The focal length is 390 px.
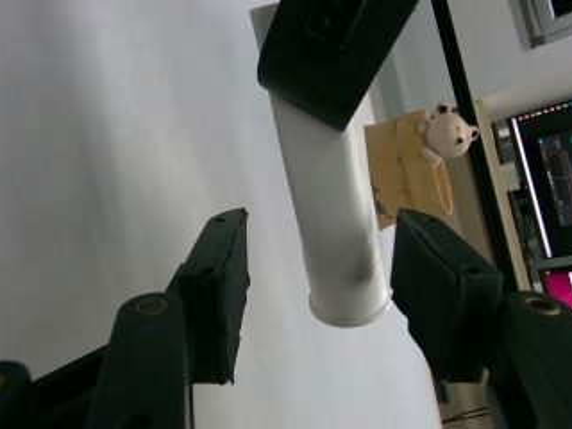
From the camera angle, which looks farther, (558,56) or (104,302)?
(558,56)

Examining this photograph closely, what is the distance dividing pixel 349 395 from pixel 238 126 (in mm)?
178

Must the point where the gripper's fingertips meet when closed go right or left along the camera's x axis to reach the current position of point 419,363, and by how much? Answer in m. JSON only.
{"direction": "right", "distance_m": 0.127}

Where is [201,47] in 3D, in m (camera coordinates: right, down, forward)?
(-0.042, -0.083, 0.192)

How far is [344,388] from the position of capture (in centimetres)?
24.1

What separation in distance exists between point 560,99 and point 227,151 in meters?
1.703

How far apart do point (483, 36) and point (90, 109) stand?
1.505 m

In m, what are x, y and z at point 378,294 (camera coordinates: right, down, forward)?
(0.026, 0.023, 0.110)

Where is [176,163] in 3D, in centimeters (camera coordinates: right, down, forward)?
(-4.5, -2.1, 15.9)

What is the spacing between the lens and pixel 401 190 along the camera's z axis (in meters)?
0.256

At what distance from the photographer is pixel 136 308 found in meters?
0.067

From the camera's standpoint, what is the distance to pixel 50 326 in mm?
104

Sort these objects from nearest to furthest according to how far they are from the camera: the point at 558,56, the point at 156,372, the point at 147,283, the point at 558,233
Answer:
the point at 156,372 < the point at 147,283 < the point at 558,56 < the point at 558,233

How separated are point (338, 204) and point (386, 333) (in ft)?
0.879

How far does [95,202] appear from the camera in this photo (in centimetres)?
12.3

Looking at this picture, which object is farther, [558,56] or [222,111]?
[558,56]

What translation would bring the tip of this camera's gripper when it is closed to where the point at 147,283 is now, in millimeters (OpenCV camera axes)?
(-57, 17, 21)

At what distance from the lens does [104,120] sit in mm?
133

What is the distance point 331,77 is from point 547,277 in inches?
69.36

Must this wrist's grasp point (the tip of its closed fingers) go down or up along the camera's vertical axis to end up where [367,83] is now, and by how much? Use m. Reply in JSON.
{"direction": "up", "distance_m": 0.032}

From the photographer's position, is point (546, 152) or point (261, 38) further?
point (546, 152)

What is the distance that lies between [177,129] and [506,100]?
5.094ft

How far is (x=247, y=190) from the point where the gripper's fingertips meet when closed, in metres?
0.093

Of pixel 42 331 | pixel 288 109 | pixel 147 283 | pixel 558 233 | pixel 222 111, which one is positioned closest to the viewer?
pixel 288 109

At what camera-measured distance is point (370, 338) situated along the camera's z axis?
0.979 ft

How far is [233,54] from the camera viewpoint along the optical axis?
21.7 cm

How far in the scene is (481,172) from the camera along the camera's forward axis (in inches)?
41.52
